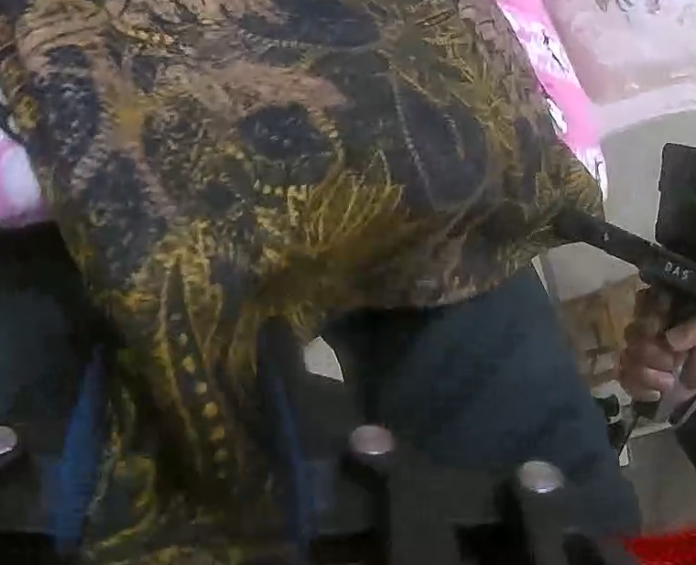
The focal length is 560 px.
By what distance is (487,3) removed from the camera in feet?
1.245

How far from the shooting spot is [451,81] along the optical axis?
0.235 metres

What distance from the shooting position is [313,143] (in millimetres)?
147

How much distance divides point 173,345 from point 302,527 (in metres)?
0.046

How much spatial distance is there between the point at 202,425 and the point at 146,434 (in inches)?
0.48

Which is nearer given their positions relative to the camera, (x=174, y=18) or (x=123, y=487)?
(x=123, y=487)

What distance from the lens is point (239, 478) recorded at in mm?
111

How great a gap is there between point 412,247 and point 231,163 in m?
0.099

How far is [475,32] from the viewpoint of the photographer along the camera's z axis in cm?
33.7

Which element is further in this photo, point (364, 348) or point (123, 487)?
point (364, 348)

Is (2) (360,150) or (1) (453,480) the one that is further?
(2) (360,150)

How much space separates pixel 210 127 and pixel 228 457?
7.4 centimetres

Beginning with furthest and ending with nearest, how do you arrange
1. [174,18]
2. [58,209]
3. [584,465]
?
[584,465], [174,18], [58,209]

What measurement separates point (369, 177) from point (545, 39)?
18.57 inches

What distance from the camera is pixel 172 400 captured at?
0.103 metres

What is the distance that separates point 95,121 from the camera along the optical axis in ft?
0.337

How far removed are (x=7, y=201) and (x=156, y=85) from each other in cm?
4.5

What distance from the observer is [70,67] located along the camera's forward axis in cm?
10.1

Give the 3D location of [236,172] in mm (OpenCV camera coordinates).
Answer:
(-25, -25, 126)

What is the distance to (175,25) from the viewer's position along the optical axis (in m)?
0.132

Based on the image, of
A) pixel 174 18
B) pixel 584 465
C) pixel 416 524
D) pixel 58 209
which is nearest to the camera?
pixel 416 524

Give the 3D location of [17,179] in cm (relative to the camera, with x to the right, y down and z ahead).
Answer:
(-6.3, -1.9, 9.4)

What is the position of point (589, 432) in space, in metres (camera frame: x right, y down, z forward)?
(0.149, 0.092, 0.310)
